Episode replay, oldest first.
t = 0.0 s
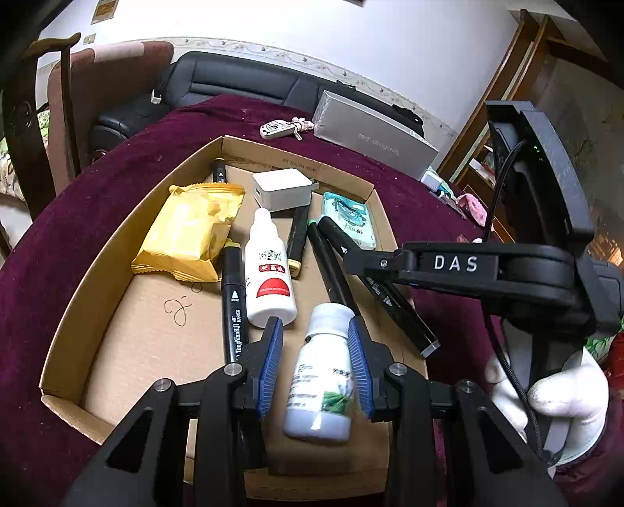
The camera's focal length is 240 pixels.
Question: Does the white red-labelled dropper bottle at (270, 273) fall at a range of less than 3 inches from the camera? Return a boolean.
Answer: False

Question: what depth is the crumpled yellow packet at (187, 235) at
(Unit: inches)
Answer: 5.1 inches

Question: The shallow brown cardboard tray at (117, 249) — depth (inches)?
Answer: 4.2 inches

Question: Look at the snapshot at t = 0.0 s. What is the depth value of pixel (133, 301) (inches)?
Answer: 4.7 inches

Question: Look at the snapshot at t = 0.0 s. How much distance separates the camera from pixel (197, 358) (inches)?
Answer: 4.5 inches

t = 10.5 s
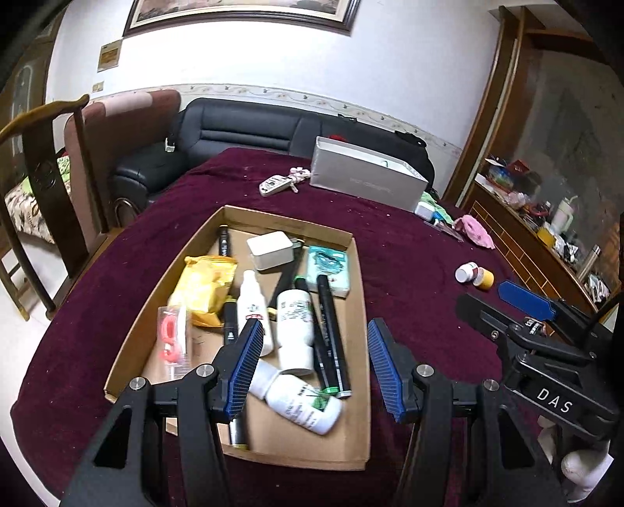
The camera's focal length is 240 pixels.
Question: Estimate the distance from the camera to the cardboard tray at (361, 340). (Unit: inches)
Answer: 8.6 inches

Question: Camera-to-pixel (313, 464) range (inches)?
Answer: 4.5 inches

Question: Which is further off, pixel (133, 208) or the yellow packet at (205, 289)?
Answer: Pixel (133, 208)

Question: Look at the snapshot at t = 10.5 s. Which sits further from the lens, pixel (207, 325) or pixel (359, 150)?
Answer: Pixel (359, 150)

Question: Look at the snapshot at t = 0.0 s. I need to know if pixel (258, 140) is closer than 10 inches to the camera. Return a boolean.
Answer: False

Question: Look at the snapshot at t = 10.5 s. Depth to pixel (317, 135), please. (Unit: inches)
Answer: 52.1 inches

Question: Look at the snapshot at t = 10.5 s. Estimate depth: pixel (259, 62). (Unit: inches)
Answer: 46.1 inches

